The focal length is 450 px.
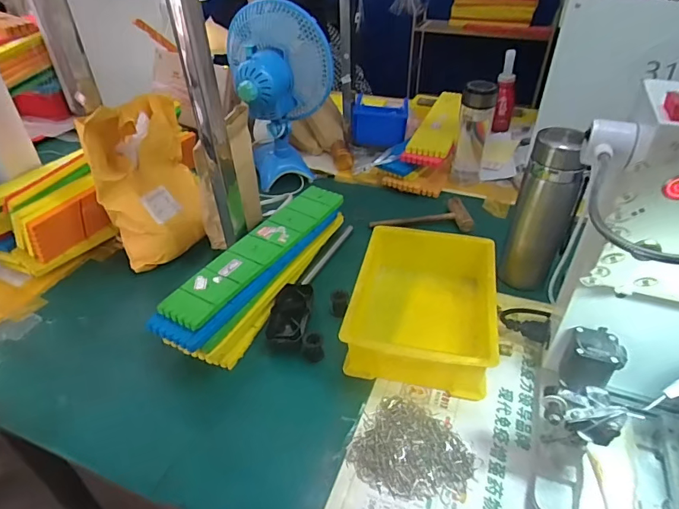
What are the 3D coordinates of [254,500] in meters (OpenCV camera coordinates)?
(-0.087, 0.252, 0.458)

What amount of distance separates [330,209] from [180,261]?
0.852 feet

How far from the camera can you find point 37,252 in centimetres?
67.4

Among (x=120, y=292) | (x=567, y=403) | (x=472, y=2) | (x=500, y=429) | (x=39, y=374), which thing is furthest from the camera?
(x=472, y=2)

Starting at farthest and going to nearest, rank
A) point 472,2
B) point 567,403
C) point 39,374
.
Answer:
1. point 472,2
2. point 39,374
3. point 567,403

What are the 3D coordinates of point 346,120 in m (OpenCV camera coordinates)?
(0.017, -0.301, 1.008)

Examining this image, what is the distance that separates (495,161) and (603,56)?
0.860ft

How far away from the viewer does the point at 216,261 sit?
24.45 inches

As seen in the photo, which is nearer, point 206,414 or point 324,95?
point 206,414

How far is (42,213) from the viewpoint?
659mm

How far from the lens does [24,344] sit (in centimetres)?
59.8

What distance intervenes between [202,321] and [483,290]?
357mm

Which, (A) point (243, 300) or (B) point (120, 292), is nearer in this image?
(A) point (243, 300)

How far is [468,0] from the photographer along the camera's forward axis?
1863 millimetres

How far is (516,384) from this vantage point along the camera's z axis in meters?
0.544

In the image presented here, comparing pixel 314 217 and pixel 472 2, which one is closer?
pixel 314 217

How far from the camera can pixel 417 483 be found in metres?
0.451

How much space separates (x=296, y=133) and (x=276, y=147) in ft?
0.495

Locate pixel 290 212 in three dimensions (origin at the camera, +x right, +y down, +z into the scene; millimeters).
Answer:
(-77, -66, 707)

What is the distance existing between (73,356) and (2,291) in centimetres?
20.1

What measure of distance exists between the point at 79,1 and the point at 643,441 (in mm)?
1259

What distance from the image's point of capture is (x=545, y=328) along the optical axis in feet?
1.898

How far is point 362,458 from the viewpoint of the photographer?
0.471m
